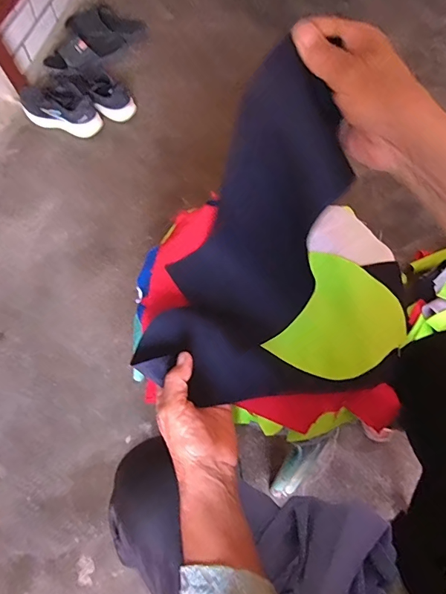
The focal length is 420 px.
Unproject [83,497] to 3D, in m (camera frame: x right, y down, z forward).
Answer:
(-0.255, 0.367, 0.763)

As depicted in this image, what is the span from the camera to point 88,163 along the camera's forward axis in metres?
1.150

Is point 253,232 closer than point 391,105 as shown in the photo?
No

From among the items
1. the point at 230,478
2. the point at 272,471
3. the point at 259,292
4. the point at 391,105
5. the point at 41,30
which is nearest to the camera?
the point at 391,105

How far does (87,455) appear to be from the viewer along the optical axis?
2.614 ft

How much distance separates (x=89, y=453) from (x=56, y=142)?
852 millimetres

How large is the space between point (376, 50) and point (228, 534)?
0.370 m

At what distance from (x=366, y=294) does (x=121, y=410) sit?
0.564 meters

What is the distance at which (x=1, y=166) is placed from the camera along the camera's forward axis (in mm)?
1110

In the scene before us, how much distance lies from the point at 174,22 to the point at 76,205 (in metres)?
0.845

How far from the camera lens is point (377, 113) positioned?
26.8 centimetres

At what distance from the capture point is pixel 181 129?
1.203m

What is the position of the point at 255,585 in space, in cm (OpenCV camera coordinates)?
(2.5, 21.9, 31.5)

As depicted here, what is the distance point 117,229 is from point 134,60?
676 mm

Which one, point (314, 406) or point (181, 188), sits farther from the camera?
point (181, 188)

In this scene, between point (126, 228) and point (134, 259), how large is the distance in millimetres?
99

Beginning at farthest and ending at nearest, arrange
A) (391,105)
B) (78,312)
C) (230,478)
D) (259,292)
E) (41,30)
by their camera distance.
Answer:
(41,30), (78,312), (259,292), (230,478), (391,105)

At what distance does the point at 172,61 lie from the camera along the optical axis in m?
1.365

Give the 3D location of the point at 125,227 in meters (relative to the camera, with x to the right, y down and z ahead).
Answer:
(-0.244, -0.175, 1.049)

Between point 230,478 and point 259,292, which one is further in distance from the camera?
point 259,292

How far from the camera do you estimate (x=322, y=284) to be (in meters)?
0.473

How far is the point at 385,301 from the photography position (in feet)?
1.586

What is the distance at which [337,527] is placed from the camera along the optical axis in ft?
1.172
